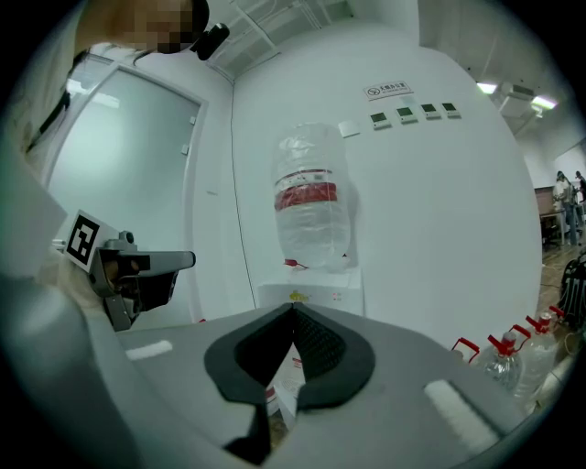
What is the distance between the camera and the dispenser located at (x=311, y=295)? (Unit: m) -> 0.324
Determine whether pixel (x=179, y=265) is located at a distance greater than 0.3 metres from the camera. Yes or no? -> no
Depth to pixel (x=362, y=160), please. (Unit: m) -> 0.535
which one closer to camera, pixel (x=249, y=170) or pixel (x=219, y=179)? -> pixel (x=249, y=170)
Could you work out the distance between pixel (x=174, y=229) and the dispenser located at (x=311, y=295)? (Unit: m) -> 0.942
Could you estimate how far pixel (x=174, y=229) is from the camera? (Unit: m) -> 0.746
